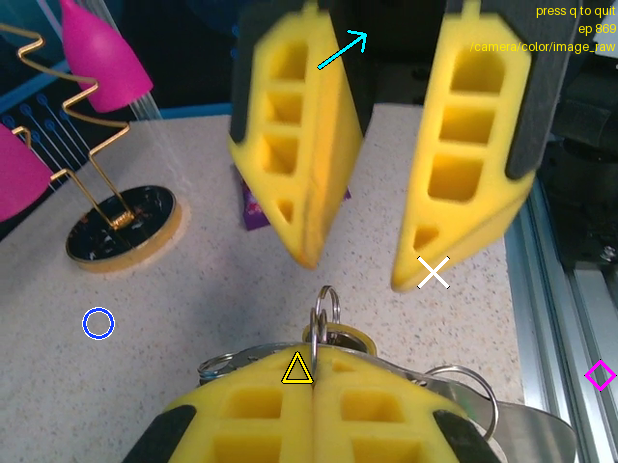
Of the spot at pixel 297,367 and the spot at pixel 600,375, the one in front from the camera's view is the spot at pixel 297,367.
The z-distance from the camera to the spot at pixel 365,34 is 11.9 centimetres.
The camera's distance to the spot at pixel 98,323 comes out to 41.3 centimetres.
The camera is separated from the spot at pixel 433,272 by 9.0 centimetres.
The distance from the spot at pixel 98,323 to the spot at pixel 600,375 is 46.8 centimetres.
